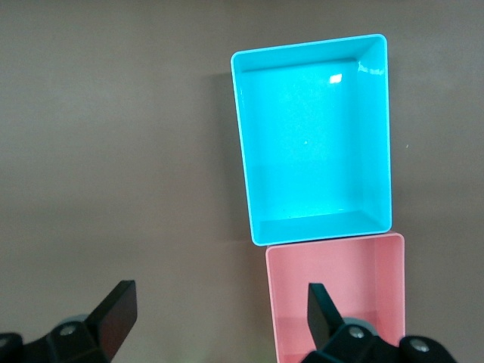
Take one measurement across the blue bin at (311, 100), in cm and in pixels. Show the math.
Real size ≈ 32.3 cm
Edge pixels: (307, 43), (329, 237)
Size in pixels = √((329 - 307)² + (237 - 43)²) = 195 px
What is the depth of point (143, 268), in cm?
62.3
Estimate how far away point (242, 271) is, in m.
0.619
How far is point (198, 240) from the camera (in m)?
0.611
